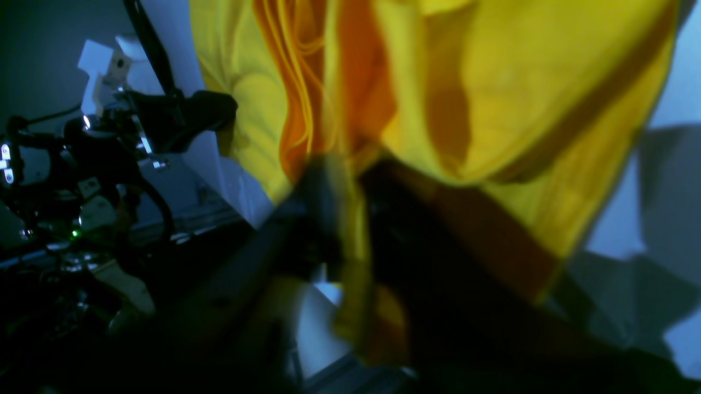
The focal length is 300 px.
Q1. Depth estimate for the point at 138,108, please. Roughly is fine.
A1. 29 cm

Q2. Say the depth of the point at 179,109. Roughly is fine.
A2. 29 cm

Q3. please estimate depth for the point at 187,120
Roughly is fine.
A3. 30 cm

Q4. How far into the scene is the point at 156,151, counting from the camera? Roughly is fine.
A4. 30 cm

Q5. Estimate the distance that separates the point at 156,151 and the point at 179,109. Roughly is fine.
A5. 5 cm

